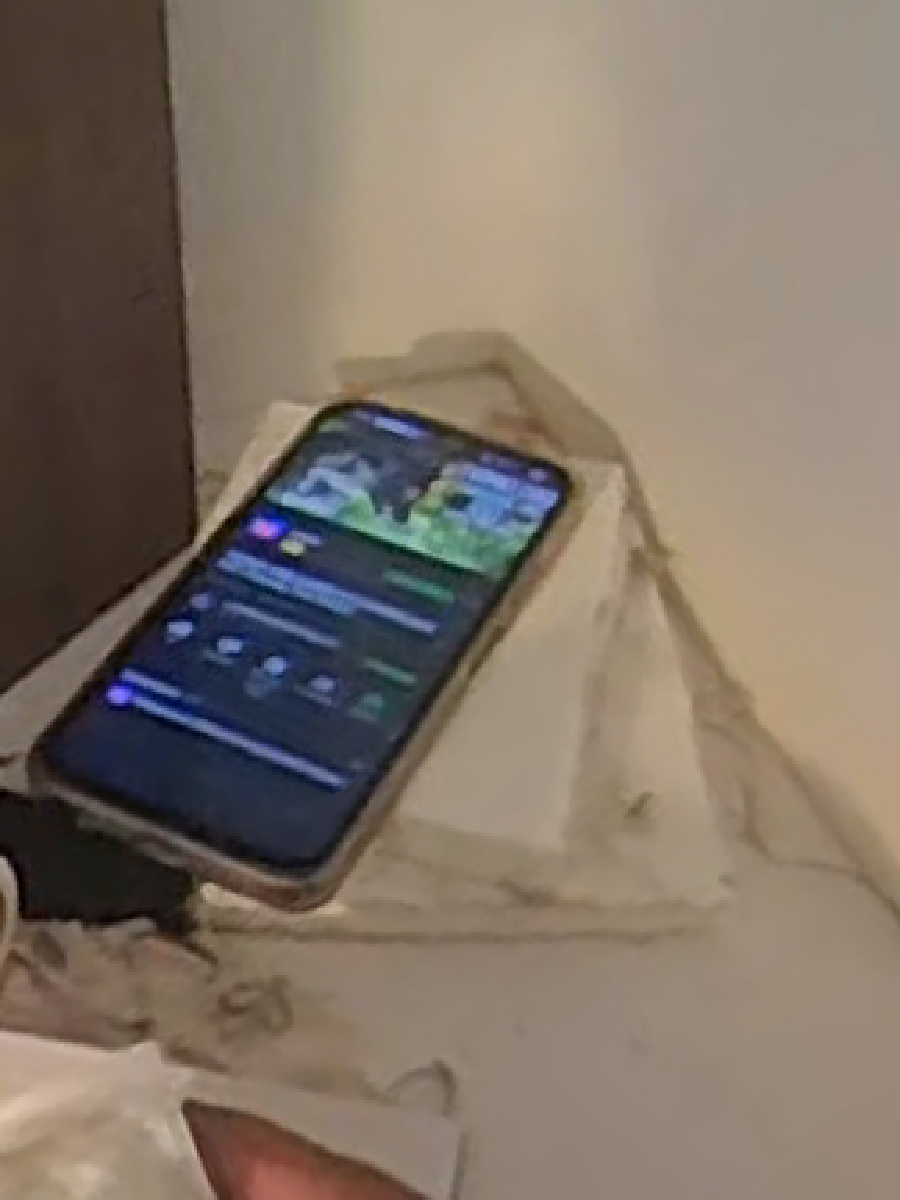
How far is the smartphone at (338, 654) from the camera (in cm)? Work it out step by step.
Edge pixels: (442, 421), (161, 858)
Actual span across the view ≈ 13.3 cm
Apparent span = √((442 - 161)² + (858 - 421)²) = 520 px
Focal length ≈ 2080 px
Distance from the camera = focal length · actual span / apparent span = 2080 · 13.3 / 520 = 53.2 cm
